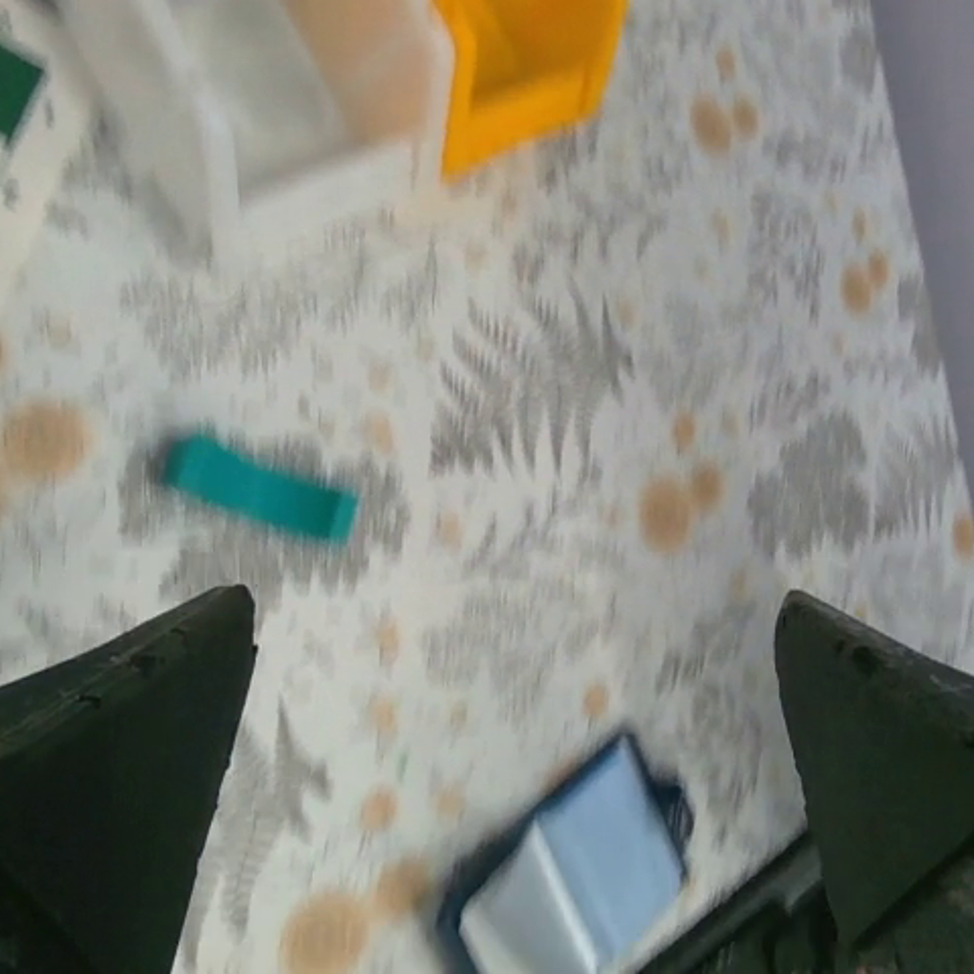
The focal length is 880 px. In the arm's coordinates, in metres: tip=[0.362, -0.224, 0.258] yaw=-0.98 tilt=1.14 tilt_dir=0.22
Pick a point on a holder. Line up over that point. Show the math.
Holder: pixel (577, 875)
Going straight down, the gripper lands at: (135, 611)
Gap right in the picture ≈ 0.220 m
Gap up in the picture ≈ -0.134 m
Picture right, in the arm's axes = (cos(yaw), sin(yaw)) = (cos(-0.98), sin(-0.98)) = (0.557, -0.830)
Picture up, in the arm's axes = (-sin(yaw), cos(yaw)) = (0.830, 0.557)
Move = gap right * picture right + gap up * picture up = 0.220 * (0.557, -0.830) + (-0.134) * (0.830, 0.557) = (0.011, -0.257) m
New position = tip + move = (0.362, -0.224) + (0.011, -0.257) = (0.373, -0.481) m
Distance to move = sqrt(0.011^2 + (-0.257)^2) = 0.257 m
Lined up before the move (within 0.02 m)? 0.257 >= 0.02, so no
